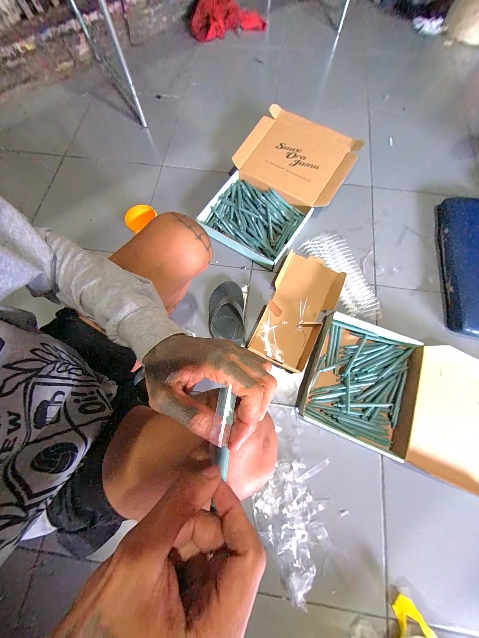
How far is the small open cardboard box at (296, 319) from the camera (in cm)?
60.4
